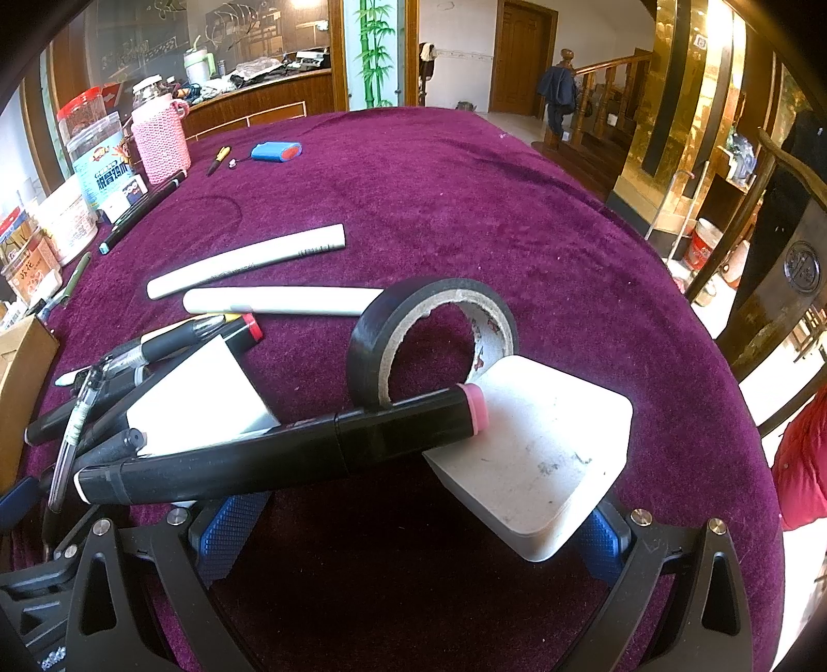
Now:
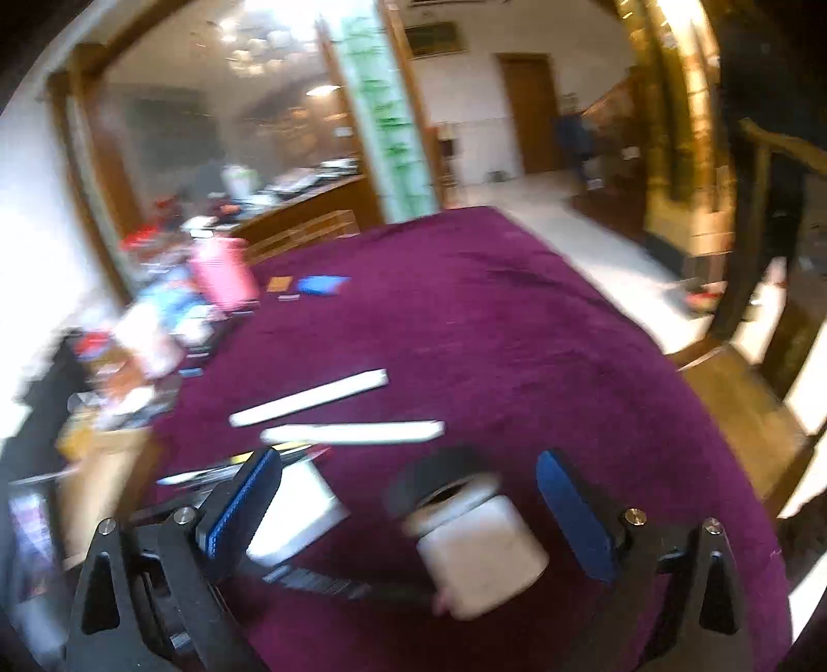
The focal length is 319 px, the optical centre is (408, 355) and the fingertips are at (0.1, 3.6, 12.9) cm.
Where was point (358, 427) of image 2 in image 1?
[307, 291]
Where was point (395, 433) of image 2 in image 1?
[357, 303]
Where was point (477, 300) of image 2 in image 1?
[466, 181]
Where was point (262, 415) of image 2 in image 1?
[180, 283]
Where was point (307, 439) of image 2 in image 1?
[234, 308]
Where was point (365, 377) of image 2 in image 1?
[318, 234]
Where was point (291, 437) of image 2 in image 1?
[214, 307]
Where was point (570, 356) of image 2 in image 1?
[583, 255]
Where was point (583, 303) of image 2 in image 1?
[592, 209]
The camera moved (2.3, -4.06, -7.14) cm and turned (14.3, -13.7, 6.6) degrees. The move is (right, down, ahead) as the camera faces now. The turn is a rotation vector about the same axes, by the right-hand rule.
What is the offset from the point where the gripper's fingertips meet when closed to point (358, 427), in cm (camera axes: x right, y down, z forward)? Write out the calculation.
Same point in image 1: (307, 291)
Lens distortion: too large to triangulate
Depth ≈ 22.0 cm
Right of the camera = (x - centre x) * depth / focal length = (358 - 408) * 22.0 / 319 = -3.4 cm
Down from the camera = (y - centre y) * depth / focal length = (427 - 355) * 22.0 / 319 = 5.0 cm
From the fingertips = (right, down, depth) - fingertips = (-3.4, 5.0, 22.0) - (0.1, 3.6, 12.9) = (-3.5, 1.4, 9.1) cm
Is that point where the fingertips would close? no
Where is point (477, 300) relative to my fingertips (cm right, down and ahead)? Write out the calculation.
Same point in image 1: (466, 181)
Lens distortion: large, but it has little effect on this depth
Without the rotation = (466, 181) rotated by (-14.3, 13.7, -6.6) degrees = (524, 257)
Parallax in x = 524 - 477 = 47 px
Pixels from centre = 524 - 408 = 116 px
Depth = (focal length * move right - pixels from centre * move ahead) / parallax = (319 * 2.3 - 116 * (-7.14)) / 47 = (733.7 - (-828.24)) / 47 = 1561.94 / 47 = 33.2 cm
Right of the camera ≈ 7.4 cm
Down from the camera ≈ -5.9 cm
From the fingertips = (right, down, depth) - fingertips = (7.4, -5.9, 33.2) - (0.1, 3.6, 12.9) = (7.3, -9.5, 20.3) cm
Is that point where the fingertips would close? no
